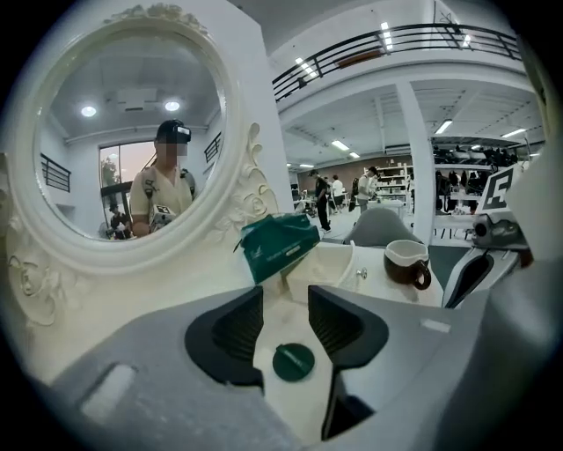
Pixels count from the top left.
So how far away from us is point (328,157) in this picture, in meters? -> The z-distance from the camera to point (328,157) is 3.992 meters.
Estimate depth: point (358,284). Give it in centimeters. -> In camera coordinates, point (358,284) has a depth of 24.8 centimeters.
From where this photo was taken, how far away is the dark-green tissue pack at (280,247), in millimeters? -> The dark-green tissue pack at (280,247) appears at a camera distance of 204 millimeters.
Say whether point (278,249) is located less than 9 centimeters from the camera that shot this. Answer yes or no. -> no
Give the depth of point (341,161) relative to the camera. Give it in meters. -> In this image, the depth of point (341,161) is roughly 4.066 meters.
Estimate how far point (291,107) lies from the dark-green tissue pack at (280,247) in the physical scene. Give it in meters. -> In the real scene, the dark-green tissue pack at (280,247) and point (291,107) are separated by 2.909 meters, point to point.
